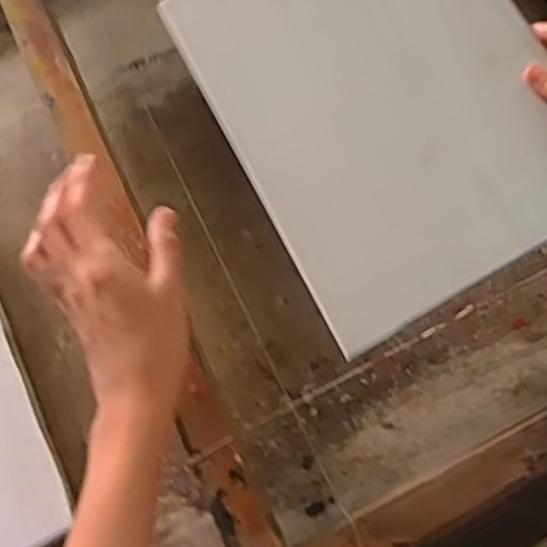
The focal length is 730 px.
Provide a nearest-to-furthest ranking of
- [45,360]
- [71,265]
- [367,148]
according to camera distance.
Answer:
[71,265]
[367,148]
[45,360]

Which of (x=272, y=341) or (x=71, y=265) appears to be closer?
(x=71, y=265)

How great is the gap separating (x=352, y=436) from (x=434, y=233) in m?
0.14

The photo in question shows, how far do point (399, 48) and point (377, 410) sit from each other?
0.24m

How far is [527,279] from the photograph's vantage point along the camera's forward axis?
496 mm

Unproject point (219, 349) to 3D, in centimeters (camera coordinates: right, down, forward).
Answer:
(-3.4, 5.0, 51.1)

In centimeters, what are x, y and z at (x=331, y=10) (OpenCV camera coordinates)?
(3.9, -17.8, 47.9)

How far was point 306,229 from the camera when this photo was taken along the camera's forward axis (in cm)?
46.8

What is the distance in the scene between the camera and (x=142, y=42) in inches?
22.23

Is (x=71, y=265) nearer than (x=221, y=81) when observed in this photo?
Yes

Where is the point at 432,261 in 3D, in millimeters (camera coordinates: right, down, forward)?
(100, -7, 453)

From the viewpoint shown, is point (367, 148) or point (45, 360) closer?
point (367, 148)

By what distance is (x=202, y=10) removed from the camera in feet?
1.61

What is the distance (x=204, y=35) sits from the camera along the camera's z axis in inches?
19.23

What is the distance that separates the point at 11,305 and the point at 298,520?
9.40 inches

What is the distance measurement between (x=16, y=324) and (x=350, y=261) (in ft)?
0.76

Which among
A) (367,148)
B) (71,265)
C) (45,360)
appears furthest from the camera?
(45,360)

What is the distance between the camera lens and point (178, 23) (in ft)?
1.62

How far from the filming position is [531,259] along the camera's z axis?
1.638ft

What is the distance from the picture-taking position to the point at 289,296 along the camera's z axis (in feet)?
1.69

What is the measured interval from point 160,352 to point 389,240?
0.15 meters

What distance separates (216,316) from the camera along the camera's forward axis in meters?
0.52
